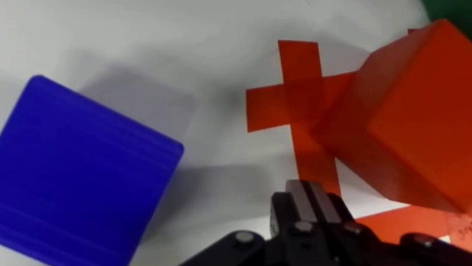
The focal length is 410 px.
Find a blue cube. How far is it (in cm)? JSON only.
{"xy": [70, 182], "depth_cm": 12.1}
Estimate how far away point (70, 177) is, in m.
0.121
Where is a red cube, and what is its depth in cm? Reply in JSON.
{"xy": [447, 116], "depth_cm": 13.7}
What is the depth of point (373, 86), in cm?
15.2
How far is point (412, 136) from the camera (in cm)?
13.5
